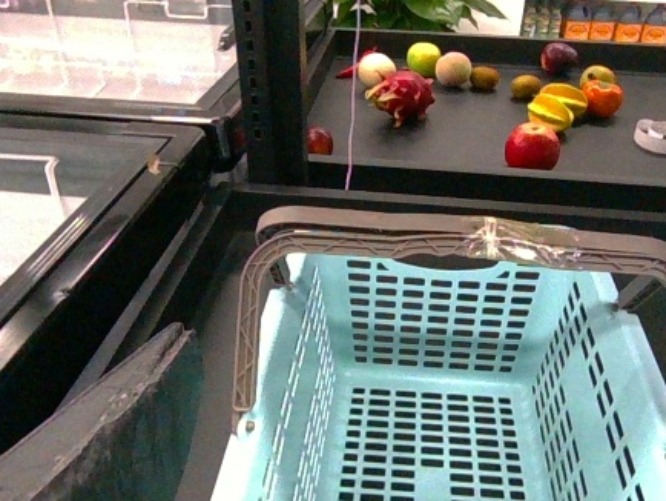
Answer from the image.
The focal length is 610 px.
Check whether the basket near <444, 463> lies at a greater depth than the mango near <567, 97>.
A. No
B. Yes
A
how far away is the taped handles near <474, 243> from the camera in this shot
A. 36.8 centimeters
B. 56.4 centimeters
A
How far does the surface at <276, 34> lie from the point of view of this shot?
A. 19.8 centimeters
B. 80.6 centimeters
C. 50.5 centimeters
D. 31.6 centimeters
B
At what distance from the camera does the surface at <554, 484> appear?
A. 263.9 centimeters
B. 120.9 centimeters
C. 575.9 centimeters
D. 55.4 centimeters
D
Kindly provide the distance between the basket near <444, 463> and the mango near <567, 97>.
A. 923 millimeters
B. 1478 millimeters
A
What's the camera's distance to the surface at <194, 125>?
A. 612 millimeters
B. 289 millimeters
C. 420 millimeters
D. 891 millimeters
D
